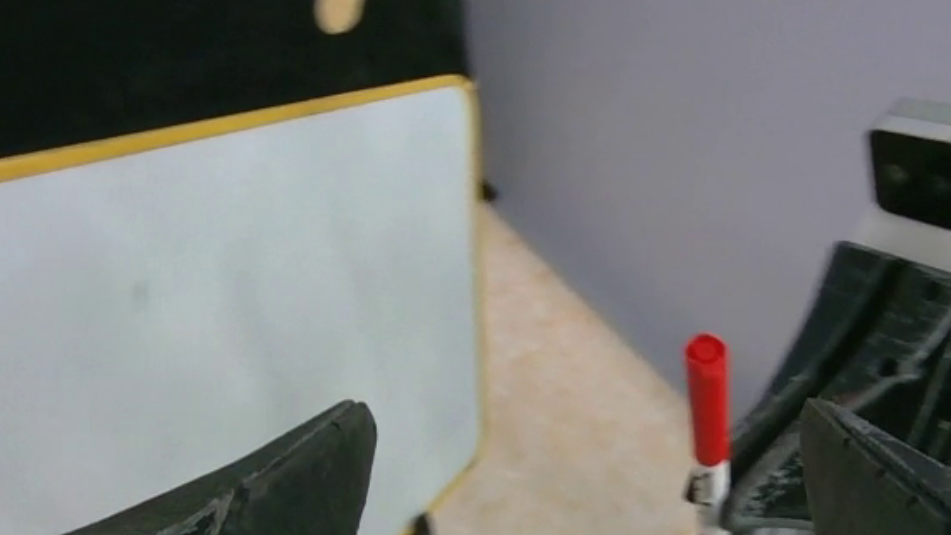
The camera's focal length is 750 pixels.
Question: If the image were cropped to keep only x < width / 2, would the part of the whiteboard @ column 117, row 310 be cut out?
Answer: no

Question: If you cut the photo in half but wanted to keep the part of the whiteboard @ column 117, row 310, which half would you keep, left or right?
Answer: left

